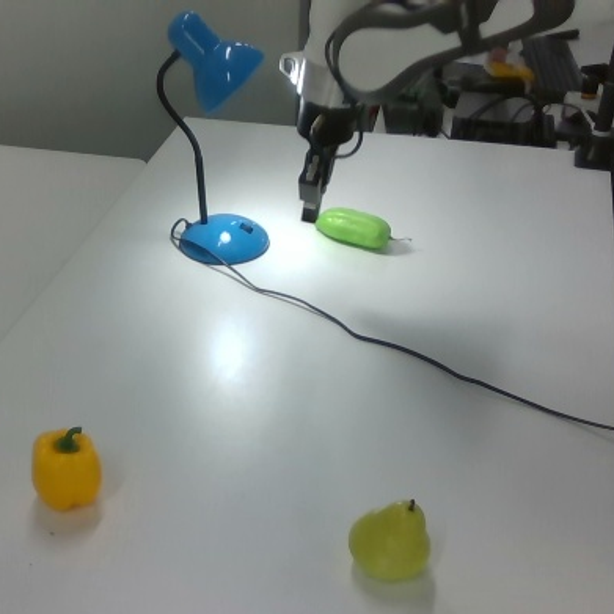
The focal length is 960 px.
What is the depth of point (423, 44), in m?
1.007
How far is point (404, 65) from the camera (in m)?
1.026
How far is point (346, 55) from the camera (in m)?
1.048
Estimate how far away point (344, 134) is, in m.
1.232
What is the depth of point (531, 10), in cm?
94.6
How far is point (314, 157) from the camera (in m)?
1.251
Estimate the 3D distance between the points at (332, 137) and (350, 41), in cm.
19.6
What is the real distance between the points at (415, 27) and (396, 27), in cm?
2.1
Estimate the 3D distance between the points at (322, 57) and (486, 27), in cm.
23.8
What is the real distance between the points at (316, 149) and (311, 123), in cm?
3.6
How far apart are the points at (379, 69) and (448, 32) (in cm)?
8.1
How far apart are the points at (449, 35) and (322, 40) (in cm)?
20.0
